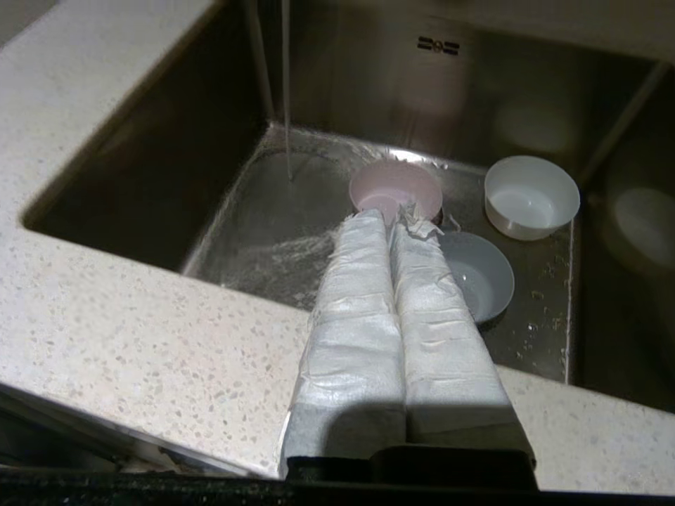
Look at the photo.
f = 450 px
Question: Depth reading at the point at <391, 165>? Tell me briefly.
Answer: Approximately 619 mm.

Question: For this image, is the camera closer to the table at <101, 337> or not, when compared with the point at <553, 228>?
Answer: Yes.

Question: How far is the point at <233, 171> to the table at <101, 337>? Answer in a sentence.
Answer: It's about 389 mm.

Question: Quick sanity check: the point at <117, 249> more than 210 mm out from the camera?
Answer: Yes.

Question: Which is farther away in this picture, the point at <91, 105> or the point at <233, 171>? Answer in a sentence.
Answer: The point at <233, 171> sits farther back.

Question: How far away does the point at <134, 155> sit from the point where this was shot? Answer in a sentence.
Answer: I'd estimate 440 mm.

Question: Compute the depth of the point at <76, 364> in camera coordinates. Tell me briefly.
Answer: Estimated at 271 mm.

